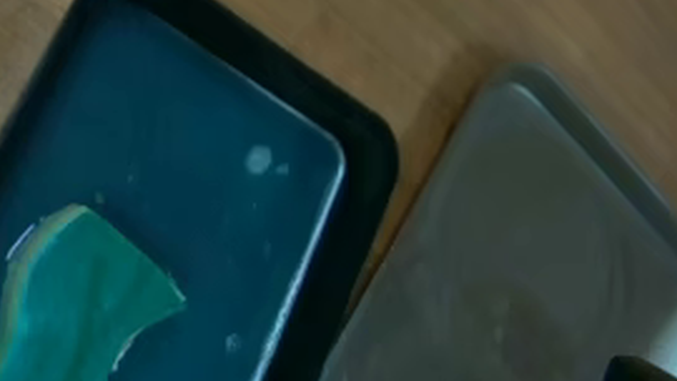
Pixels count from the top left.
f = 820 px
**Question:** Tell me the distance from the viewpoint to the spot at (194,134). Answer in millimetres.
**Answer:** Approximately 395 mm

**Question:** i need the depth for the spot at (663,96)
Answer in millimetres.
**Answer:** Approximately 619 mm

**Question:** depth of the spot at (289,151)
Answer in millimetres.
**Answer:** Approximately 427 mm

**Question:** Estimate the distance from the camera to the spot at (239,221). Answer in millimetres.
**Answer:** Approximately 408 mm

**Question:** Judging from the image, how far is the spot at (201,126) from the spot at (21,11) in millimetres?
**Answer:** Approximately 103 mm

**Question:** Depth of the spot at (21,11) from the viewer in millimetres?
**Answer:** Approximately 347 mm

